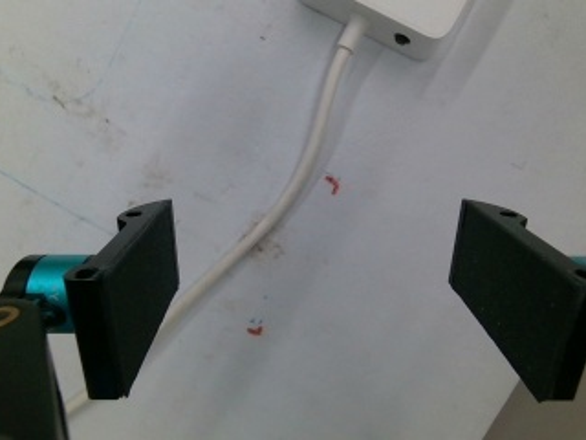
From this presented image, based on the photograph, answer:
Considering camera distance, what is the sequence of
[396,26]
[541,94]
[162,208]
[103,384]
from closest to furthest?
[103,384]
[162,208]
[396,26]
[541,94]

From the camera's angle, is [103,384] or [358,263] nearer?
[103,384]

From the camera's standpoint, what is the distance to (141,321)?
85 mm

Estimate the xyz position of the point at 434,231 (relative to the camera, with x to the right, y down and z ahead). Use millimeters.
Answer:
(80, 7, 227)

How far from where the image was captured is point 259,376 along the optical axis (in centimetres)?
23.7

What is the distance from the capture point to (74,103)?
0.236 meters

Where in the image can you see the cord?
(295, 184)

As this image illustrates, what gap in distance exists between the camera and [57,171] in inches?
9.38

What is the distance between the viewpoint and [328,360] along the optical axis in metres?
0.234

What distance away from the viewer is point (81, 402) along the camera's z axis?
0.243m

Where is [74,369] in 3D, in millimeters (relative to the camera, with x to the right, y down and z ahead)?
(-138, 94, 245)

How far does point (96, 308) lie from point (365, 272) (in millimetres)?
178

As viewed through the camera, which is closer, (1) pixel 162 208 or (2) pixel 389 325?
(1) pixel 162 208

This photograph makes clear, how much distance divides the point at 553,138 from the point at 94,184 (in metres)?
0.265

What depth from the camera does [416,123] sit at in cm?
22.5

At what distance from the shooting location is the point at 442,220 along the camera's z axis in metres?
0.226

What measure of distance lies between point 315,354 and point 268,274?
5.5cm

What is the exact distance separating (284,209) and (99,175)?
4.52 inches
